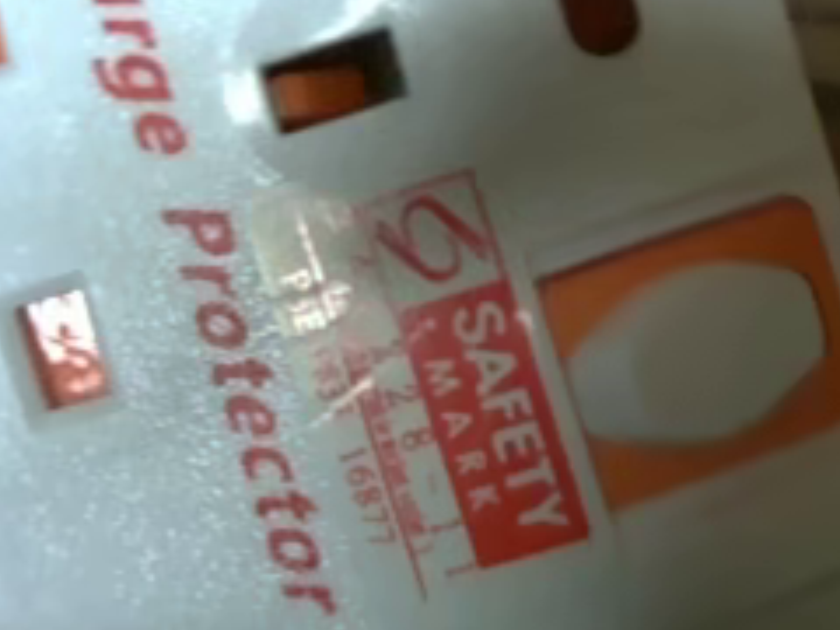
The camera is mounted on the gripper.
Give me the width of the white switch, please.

approximately 11 mm

